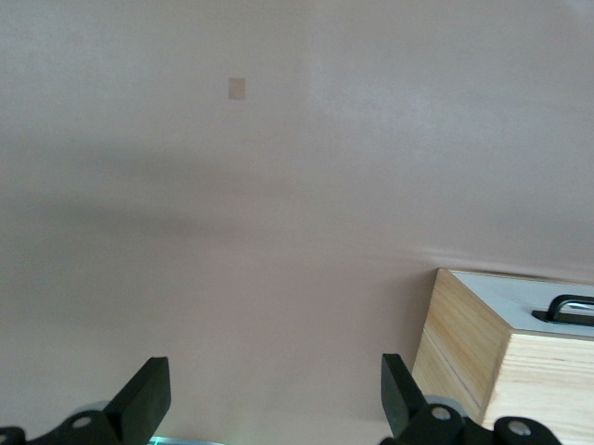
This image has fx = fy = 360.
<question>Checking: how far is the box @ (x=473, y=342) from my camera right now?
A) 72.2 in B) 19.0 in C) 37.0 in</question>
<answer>B)</answer>
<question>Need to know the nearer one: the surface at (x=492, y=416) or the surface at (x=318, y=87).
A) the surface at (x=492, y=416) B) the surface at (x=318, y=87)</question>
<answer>A)</answer>
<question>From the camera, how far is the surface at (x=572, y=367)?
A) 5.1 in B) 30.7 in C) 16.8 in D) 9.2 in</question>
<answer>C)</answer>
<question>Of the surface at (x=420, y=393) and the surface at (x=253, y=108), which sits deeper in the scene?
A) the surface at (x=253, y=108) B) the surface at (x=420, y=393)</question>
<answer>A)</answer>
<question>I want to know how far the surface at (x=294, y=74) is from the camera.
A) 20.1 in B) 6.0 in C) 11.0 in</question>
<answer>A)</answer>
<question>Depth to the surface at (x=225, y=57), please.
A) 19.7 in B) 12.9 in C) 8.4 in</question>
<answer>A)</answer>
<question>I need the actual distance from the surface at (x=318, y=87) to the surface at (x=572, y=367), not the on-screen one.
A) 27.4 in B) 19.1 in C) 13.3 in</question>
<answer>B)</answer>
